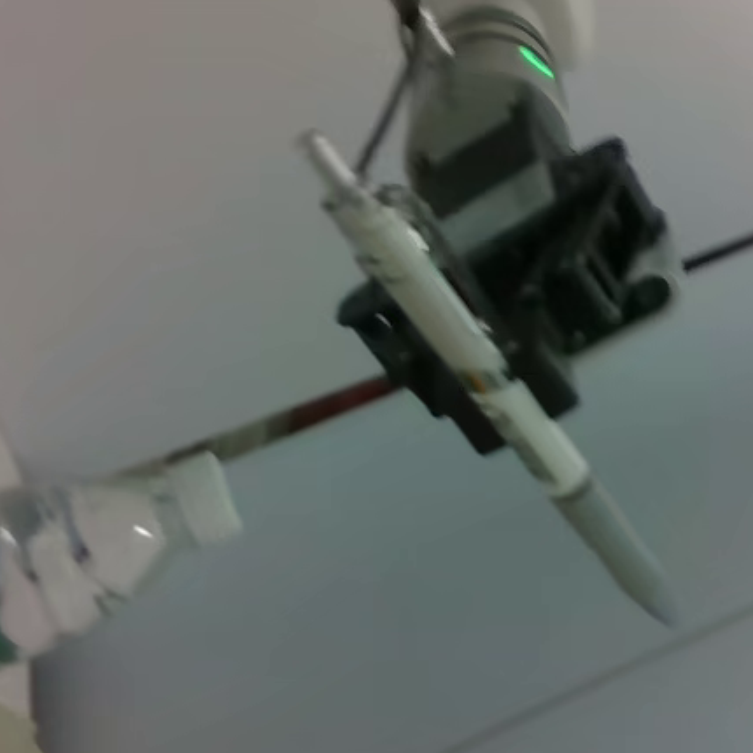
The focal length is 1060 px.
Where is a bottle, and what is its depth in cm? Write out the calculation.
Location: (27, 564)
Opposite edges: (40, 487), (89, 626)
Span in the image = sqrt((89 - 40)^2 + (626 - 487)^2) = 147 px
Real span: about 5.3 cm
Distance = focal length * real span / span in the image = 1060 * 5.3 / 147 = 38.2 cm
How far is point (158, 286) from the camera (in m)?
0.846
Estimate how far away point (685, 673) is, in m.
0.622
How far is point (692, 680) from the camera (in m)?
0.616
